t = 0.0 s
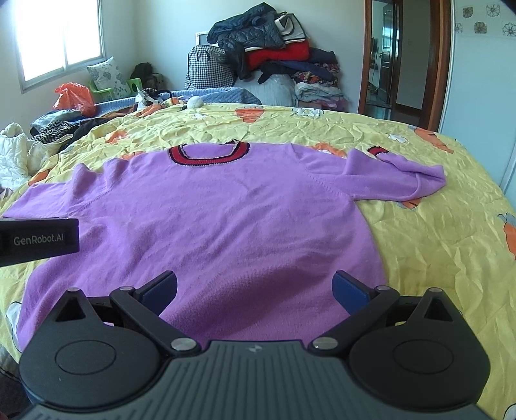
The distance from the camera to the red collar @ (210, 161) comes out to 0.4 m.
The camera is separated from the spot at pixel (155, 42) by 2.2 m.
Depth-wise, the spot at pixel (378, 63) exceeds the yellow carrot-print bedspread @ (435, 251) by 3.0 m.
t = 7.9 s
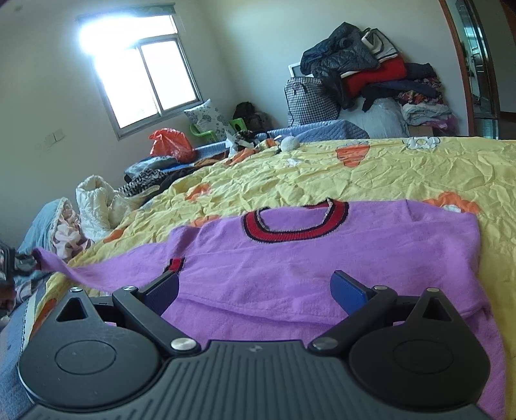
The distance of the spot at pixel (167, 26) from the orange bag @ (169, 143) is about 1.9 m.
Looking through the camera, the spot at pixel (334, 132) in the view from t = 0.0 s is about 0.6 m away.
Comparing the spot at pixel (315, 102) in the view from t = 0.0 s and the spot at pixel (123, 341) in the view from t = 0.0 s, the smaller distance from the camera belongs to the spot at pixel (123, 341) in the view from t = 0.0 s.
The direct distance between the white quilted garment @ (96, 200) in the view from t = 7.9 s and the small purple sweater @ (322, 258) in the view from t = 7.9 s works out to 0.7 m.
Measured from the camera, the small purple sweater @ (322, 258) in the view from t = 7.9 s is 0.3 m away.
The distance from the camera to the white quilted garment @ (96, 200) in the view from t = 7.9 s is 0.7 m.
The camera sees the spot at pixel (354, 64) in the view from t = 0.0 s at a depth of 1.9 m.
